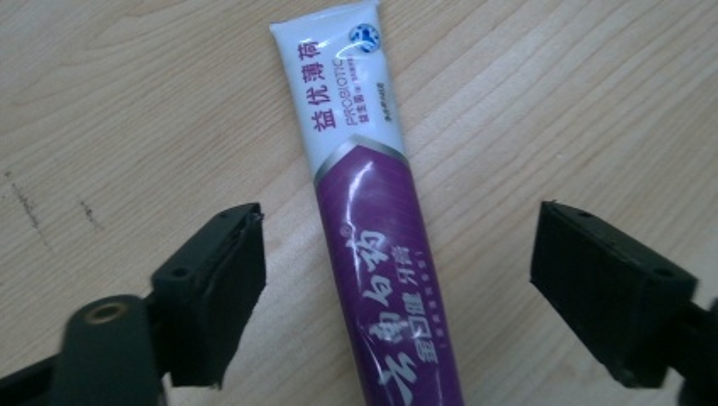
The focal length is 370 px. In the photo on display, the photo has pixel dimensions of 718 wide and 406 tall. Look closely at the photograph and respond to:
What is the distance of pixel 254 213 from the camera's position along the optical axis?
90 millimetres

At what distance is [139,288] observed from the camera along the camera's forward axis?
0.144 metres

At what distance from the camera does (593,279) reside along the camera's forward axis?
0.075 meters

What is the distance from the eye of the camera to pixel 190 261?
2.68 inches

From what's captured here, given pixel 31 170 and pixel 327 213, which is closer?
pixel 327 213

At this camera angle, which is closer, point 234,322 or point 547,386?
point 234,322

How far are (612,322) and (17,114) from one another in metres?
0.225

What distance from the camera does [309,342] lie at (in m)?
0.136

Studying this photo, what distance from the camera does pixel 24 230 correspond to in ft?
0.494

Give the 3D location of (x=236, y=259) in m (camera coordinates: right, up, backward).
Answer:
(-0.026, -0.012, -0.077)

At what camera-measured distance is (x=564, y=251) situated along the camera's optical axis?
0.083 m

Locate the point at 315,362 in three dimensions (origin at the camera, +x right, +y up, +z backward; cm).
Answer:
(-1.5, -5.9, -13.5)

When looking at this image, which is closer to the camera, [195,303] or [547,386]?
[195,303]

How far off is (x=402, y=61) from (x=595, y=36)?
79mm

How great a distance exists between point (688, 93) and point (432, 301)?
0.131 metres

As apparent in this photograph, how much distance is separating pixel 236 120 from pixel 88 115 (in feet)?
0.215

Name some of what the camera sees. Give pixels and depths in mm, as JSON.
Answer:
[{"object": "toothpaste tube", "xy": [373, 222], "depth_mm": 122}]

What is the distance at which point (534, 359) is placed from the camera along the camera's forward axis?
0.427 ft
